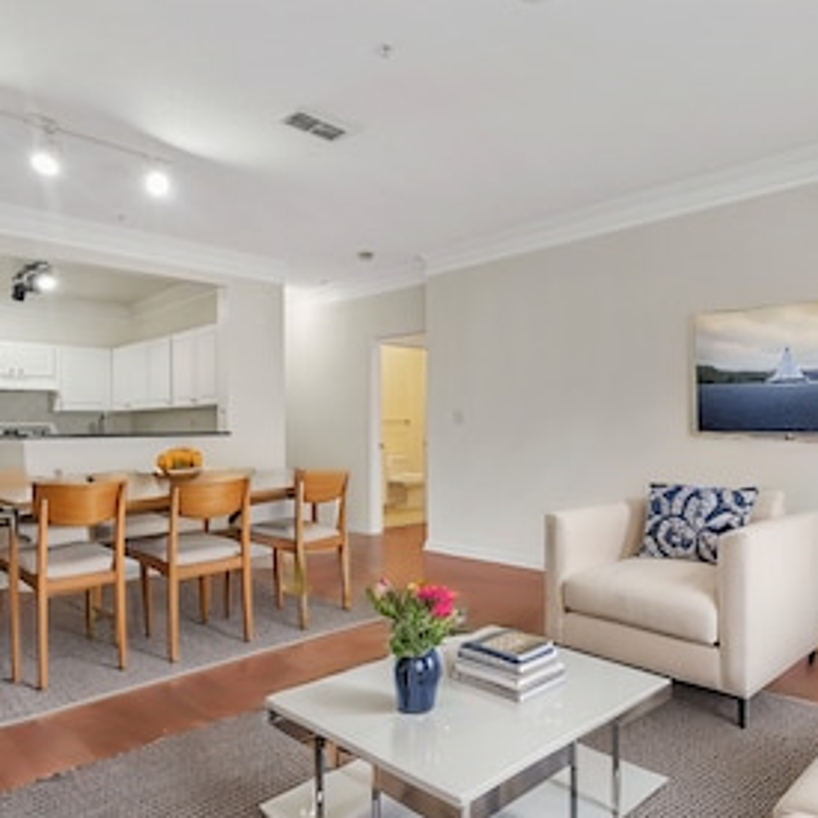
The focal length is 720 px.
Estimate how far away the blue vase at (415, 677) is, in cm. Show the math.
Edge pixels: (425, 651), (424, 714)
Actual size ≈ 16.1 cm
Size in pixels = √((425 - 424)² + (714 - 651)²) = 63 px
Distance = focal length × actual size / size in pixels = 720 × 16.1 / 63 = 184.0 cm
